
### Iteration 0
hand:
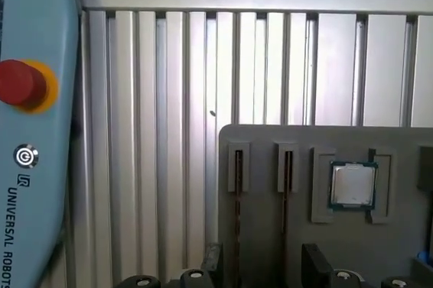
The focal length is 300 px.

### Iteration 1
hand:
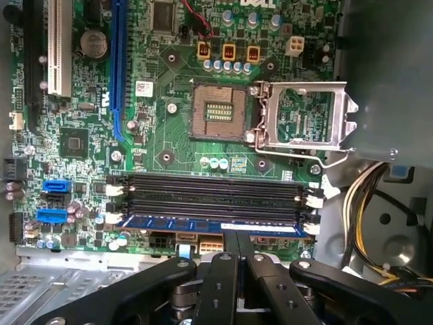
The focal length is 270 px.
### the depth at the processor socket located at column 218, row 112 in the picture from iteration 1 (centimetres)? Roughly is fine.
The photo places the processor socket located at column 218, row 112 in the picture from iteration 1 at a depth of 20 centimeters.

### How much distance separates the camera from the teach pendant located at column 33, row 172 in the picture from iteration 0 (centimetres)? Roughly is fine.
The teach pendant located at column 33, row 172 in the picture from iteration 0 sits 22 centimeters from the camera.

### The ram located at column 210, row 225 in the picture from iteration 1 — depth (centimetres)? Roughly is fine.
The photo places the ram located at column 210, row 225 in the picture from iteration 1 at a depth of 19 centimeters.

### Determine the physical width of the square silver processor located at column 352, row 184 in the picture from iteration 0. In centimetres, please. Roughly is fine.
The true width of the square silver processor located at column 352, row 184 in the picture from iteration 0 is 4 centimeters.

